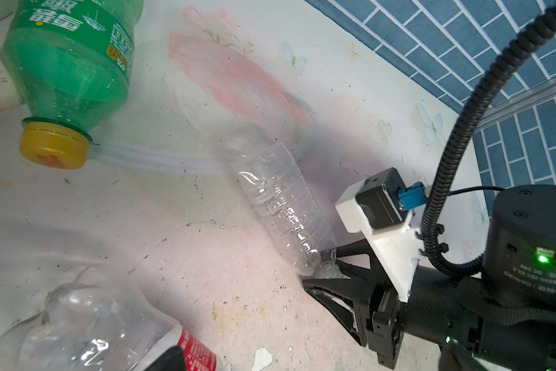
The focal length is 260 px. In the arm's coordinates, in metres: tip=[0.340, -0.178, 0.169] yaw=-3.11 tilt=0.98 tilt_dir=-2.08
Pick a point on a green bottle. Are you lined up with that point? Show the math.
Green bottle: at (70, 33)
Going straight down, the gripper lands at: (190, 325)
Offset right in the picture: about -0.105 m
Offset up in the picture: about 0.159 m
Picture right, in the arm's axes = (cos(yaw), sin(yaw)) = (cos(-3.11), sin(-3.11)) = (-1.000, -0.032)
Picture up, in the arm's axes = (-sin(yaw), cos(yaw)) = (0.032, -1.000)
Move = offset right * picture right + offset up * picture up = -0.105 * (-1.000, -0.032) + 0.159 * (0.032, -1.000) = (0.110, -0.156) m
Target = tip + move = (0.340, -0.178) + (0.110, -0.156) = (0.450, -0.334) m
Distance to move = sqrt(0.110^2 + (-0.156)^2) = 0.191 m
Lined up (within 0.02 m)? 0.191 >= 0.02, so no
